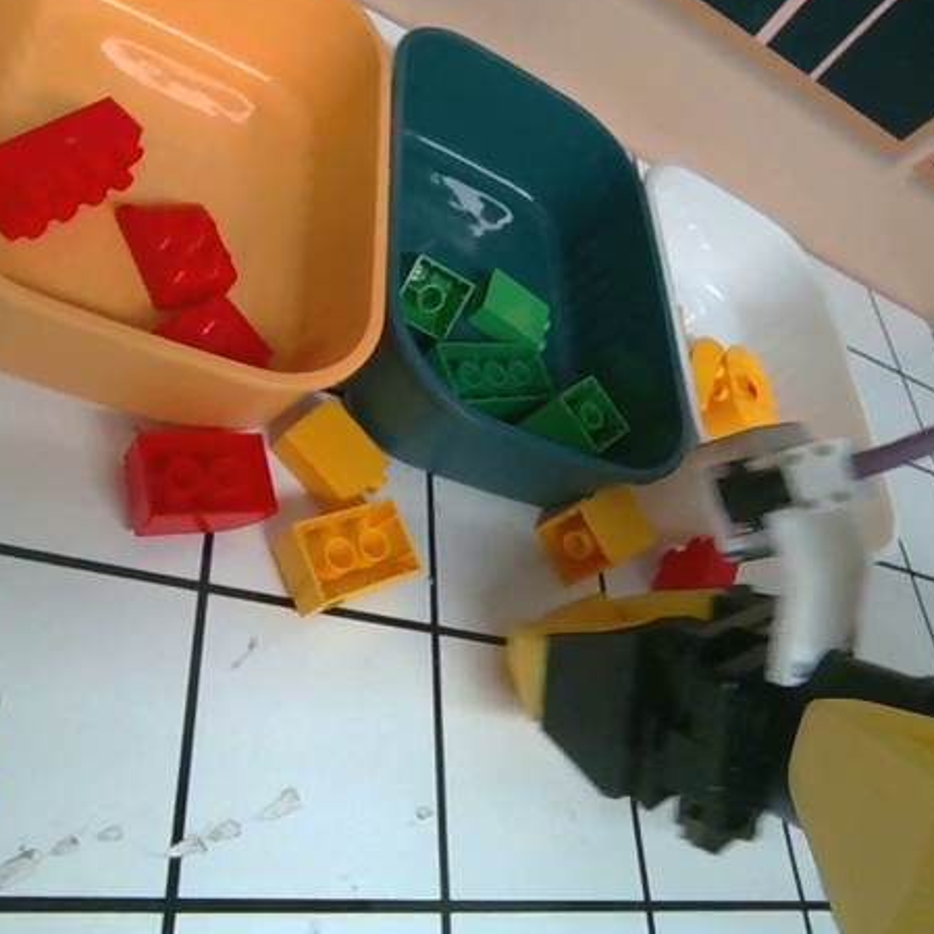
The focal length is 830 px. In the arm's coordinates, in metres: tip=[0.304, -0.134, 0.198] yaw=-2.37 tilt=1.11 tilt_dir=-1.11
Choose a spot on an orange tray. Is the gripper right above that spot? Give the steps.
Orange tray: at (340, 186)
Spot straight below the gripper: (31, 862)
Error right in the picture ≈ 0.067 m
Error up in the picture ≈ 0.278 m
Picture right, in the arm's axes = (cos(yaw), sin(yaw)) = (cos(-2.37), sin(-2.37)) = (-0.717, -0.697)
Picture up, in the arm's axes = (-sin(yaw), cos(yaw)) = (0.697, -0.717)
Move = error right × picture right + error up × picture up = 0.067 × (-0.717, -0.697) + 0.278 × (0.697, -0.717) = (0.146, -0.246) m
New position = tip + move = (0.304, -0.134) + (0.146, -0.246) = (0.450, -0.380) m
Length of the move = √(0.146² + (-0.246)²) = 0.286 m
Lined up (within 0.02 m)? 0.286 ≥ 0.02, so no
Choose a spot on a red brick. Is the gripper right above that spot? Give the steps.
Red brick: at (198, 481)
Spot straight below the gripper: (31, 862)
Error right in the picture ≈ 0.026 m
Error up in the picture ≈ 0.120 m
Picture right, in the arm's axes = (cos(yaw), sin(yaw)) = (cos(-2.37), sin(-2.37)) = (-0.717, -0.697)
Picture up, in the arm's axes = (-sin(yaw), cos(yaw)) = (0.697, -0.717)
Move = error right × picture right + error up × picture up = 0.026 × (-0.717, -0.697) + 0.120 × (0.697, -0.717) = (0.065, -0.104) m
New position = tip + move = (0.304, -0.134) + (0.065, -0.104) = (0.369, -0.238) m
Length of the move = √(0.065² + (-0.104)²) = 0.123 m
Lined up (within 0.02 m)? 0.123 ≥ 0.02, so no
